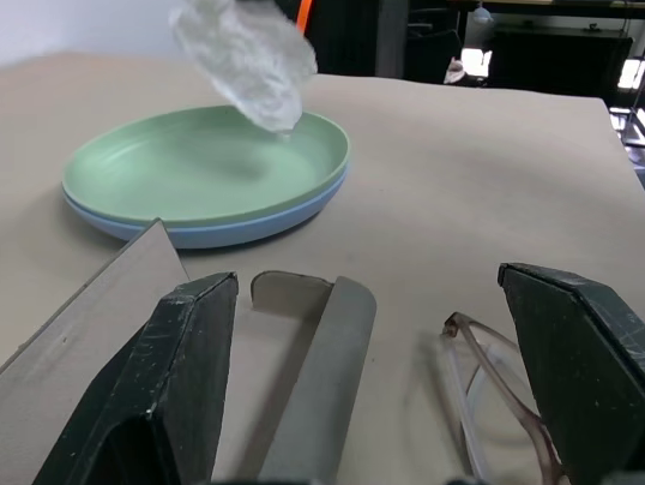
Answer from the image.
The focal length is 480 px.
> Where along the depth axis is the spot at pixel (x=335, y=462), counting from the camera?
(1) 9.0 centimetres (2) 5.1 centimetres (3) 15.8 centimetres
3
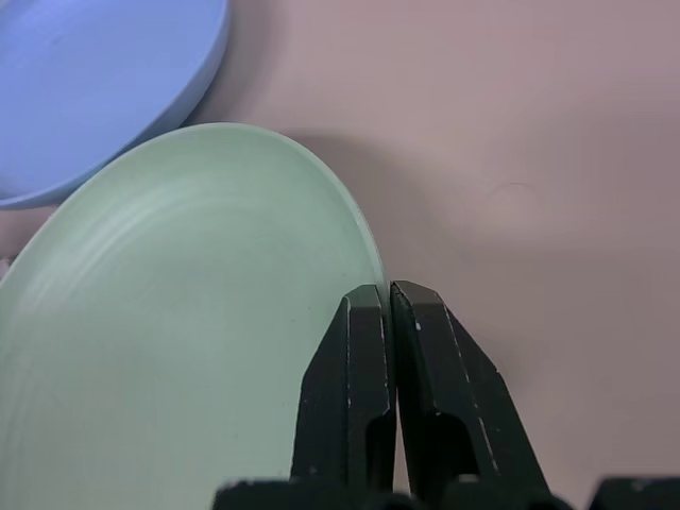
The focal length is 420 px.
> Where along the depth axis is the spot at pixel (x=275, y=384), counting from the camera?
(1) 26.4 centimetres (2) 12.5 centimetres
2
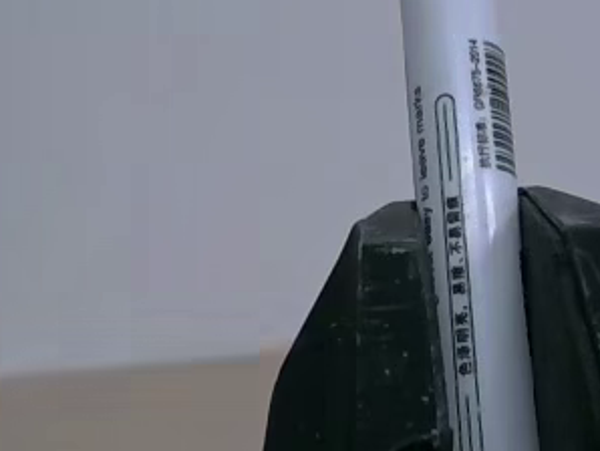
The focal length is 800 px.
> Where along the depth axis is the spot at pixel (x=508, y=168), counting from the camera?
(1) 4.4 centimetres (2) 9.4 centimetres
2
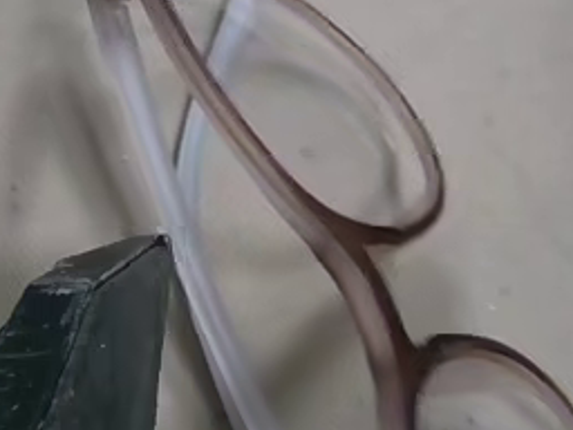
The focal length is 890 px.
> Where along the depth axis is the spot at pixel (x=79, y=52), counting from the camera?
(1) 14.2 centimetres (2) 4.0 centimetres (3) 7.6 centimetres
1
